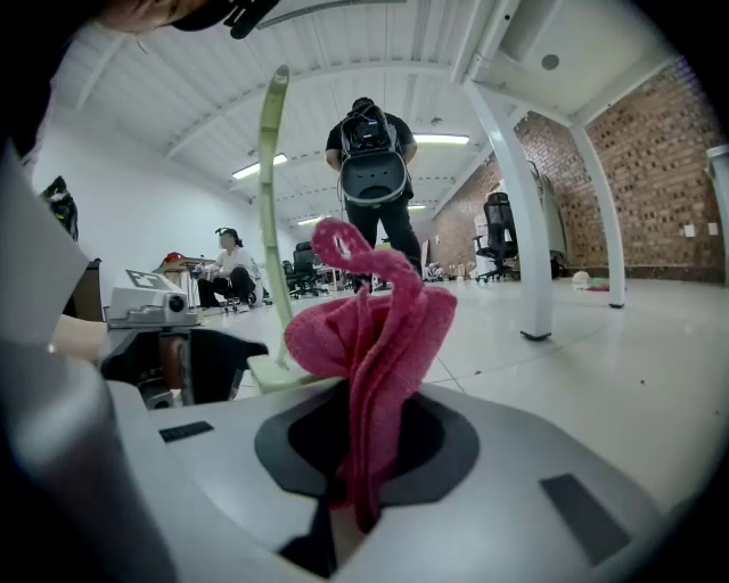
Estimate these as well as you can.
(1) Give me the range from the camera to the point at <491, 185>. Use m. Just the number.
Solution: 2.7
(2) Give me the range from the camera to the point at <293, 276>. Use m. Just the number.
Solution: 3.0
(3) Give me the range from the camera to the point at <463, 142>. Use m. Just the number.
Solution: 2.3
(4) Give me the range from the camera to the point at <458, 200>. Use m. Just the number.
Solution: 4.2
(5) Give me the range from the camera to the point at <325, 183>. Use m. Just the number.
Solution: 4.1
